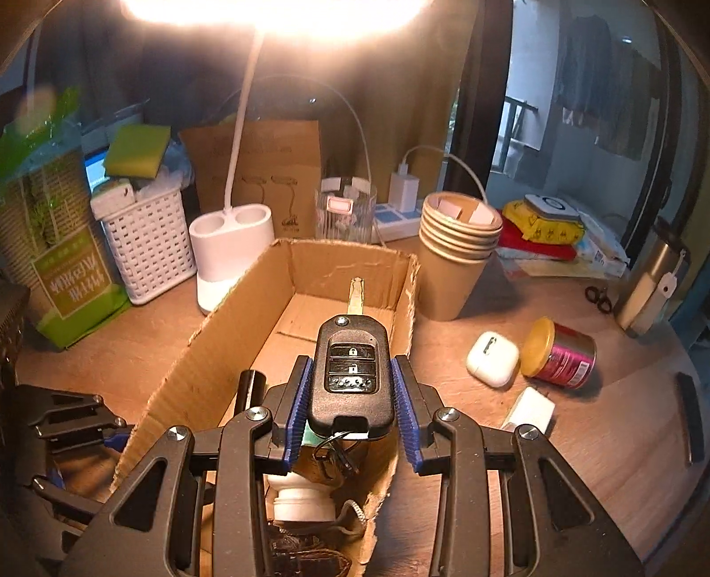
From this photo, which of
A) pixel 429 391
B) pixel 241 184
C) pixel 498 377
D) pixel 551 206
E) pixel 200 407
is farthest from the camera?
pixel 551 206

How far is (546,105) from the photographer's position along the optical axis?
130.8cm

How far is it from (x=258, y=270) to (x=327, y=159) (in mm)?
168

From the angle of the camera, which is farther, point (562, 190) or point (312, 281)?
point (562, 190)

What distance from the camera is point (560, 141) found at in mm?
1430

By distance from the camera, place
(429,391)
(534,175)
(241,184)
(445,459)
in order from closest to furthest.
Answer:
(445,459) → (429,391) → (241,184) → (534,175)

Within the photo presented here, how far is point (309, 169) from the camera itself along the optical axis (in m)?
0.262

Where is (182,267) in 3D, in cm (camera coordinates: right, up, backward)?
(-19.7, 2.6, -27.5)

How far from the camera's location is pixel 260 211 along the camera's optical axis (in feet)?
0.908

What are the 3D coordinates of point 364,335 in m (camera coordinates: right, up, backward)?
(0.006, -0.021, -0.125)

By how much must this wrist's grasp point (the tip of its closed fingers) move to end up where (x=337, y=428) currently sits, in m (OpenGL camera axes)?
(-0.006, -0.016, 0.035)

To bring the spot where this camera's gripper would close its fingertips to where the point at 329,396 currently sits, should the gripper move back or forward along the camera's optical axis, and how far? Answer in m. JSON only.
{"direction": "back", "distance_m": 0.030}

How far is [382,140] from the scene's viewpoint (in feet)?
1.128

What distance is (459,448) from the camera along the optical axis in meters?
0.062

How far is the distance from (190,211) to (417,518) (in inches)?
15.35

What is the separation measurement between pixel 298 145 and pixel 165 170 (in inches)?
6.05

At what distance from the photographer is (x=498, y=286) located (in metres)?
0.312

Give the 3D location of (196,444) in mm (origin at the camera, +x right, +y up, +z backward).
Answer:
(-48, -48, -65)

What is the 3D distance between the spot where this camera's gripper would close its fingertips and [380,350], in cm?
1.9

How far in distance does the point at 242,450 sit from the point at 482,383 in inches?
8.30

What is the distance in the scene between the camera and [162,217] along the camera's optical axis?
0.742 feet

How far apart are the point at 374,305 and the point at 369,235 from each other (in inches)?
2.80

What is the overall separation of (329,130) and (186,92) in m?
0.236

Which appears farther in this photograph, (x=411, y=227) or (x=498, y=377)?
(x=411, y=227)

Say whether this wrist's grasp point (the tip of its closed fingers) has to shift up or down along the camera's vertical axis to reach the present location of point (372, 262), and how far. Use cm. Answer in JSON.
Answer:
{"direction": "up", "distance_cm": 6.1}

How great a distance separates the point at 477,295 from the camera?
0.297 meters

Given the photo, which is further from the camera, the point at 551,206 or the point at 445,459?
the point at 551,206
